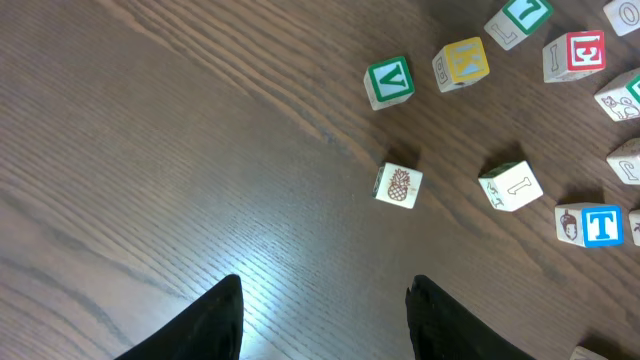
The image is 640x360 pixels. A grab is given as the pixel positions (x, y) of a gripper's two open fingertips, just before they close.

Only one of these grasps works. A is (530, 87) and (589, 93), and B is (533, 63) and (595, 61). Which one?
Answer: B

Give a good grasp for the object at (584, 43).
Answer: [[563, 20], [568, 104]]

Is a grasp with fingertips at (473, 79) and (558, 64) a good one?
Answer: No

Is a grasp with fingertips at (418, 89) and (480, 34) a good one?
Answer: Yes

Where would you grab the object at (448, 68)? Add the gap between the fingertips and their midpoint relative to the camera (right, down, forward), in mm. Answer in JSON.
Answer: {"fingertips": [[412, 81], [498, 67]], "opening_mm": 73, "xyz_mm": [112, -89, 273]}

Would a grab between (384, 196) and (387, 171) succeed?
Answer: No

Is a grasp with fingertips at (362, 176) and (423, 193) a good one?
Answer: Yes

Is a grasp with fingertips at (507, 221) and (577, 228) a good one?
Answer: No

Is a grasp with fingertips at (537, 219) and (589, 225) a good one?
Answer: No

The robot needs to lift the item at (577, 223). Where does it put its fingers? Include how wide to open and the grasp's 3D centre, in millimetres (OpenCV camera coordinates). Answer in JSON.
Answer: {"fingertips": [[563, 196], [563, 248]], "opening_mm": 44, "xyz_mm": [203, 35, 271]}

